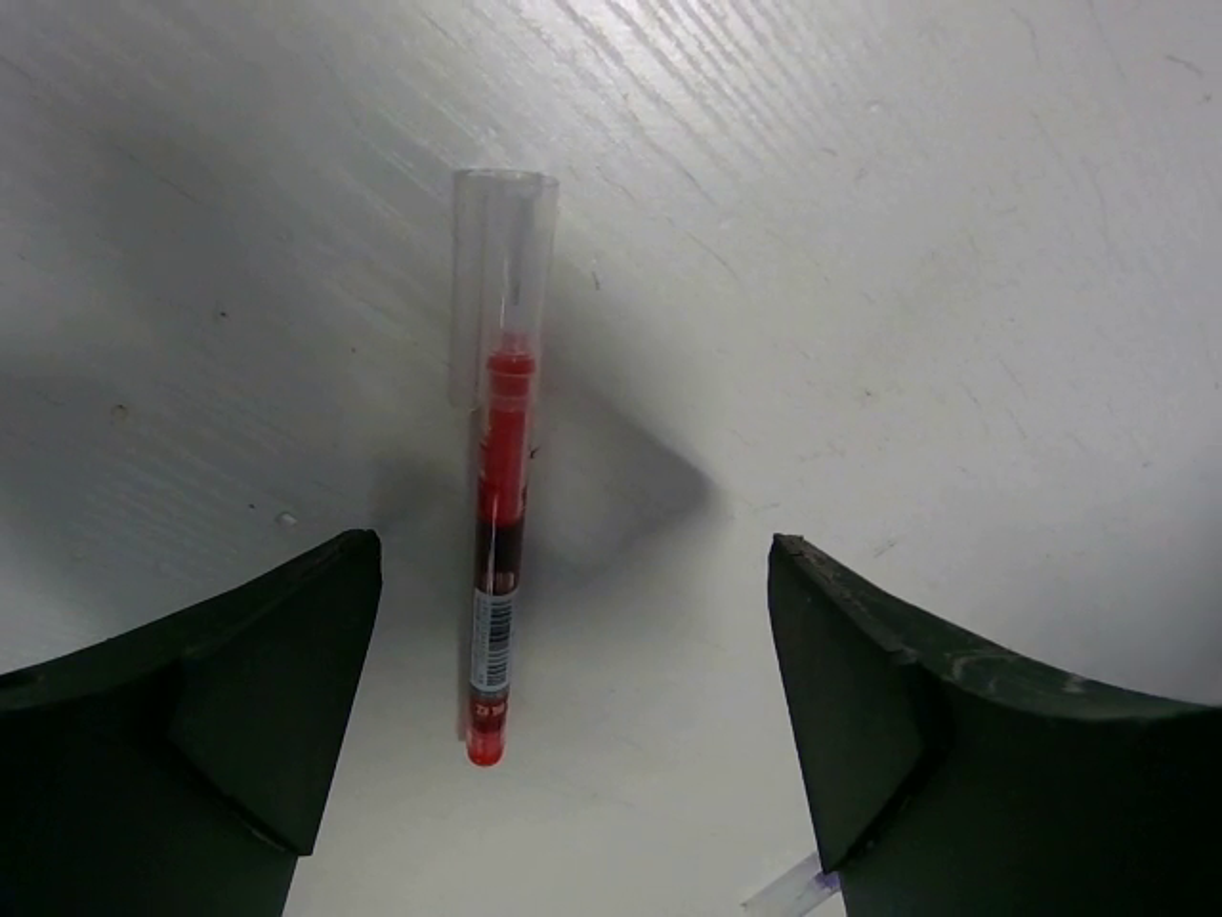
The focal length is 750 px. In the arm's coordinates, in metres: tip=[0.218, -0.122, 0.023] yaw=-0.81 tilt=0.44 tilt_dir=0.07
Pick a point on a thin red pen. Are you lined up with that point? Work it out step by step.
Thin red pen: pixel (501, 518)
Spot straight below the gripper: (553, 511)
Error right in the image ≈ -0.012 m
Error up in the image ≈ 0.006 m
Image right, in the arm's axes = (cos(yaw), sin(yaw)) = (cos(-0.81), sin(-0.81)) = (0.689, -0.724)
Image up, in the arm's axes = (-sin(yaw), cos(yaw)) = (0.724, 0.689)
Move = error right · image right + error up · image up = -0.012 · (0.689, -0.724) + 0.006 · (0.724, 0.689) = (-0.004, 0.013) m
Target = tip + move = (0.218, -0.122) + (-0.004, 0.013) = (0.214, -0.109) m
Length of the move = √((-0.004)² + 0.013²) = 0.014 m
Lined up (within 0.02 m)? 0.014 < 0.02, so yes
